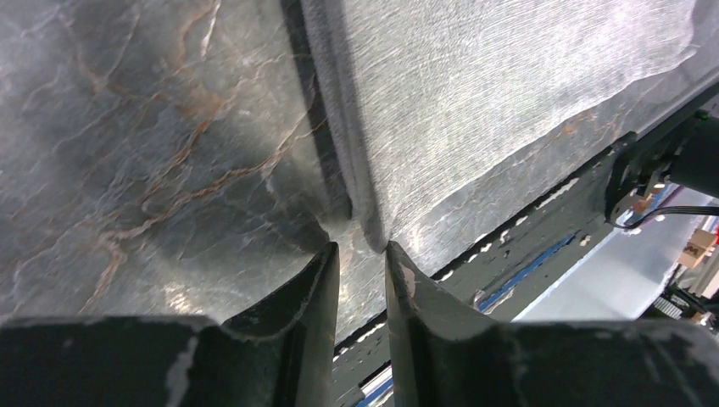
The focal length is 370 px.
> Is the spot at pixel (23, 33) less than 0.039m away from where the picture was taken? Return a boolean.
false
> Which object lies further away from the lens, the spot at pixel (429, 217) or the spot at pixel (116, 74)?
the spot at pixel (429, 217)
> nearer the camera? the spot at pixel (353, 365) or the spot at pixel (613, 188)
the spot at pixel (353, 365)
> How much is the distance from the spot at pixel (58, 144) to the spot at pixel (429, 217)?
0.144m
> Has the spot at pixel (632, 21) got more than 0.4m of space between it and the camera? Return a boolean.
false
